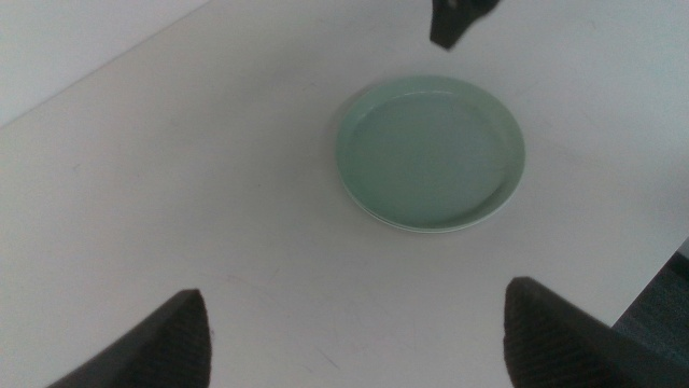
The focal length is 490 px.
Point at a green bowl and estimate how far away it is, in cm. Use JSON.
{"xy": [429, 150], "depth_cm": 52.7}
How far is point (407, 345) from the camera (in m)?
0.424
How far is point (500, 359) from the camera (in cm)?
41.1
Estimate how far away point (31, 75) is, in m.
0.577
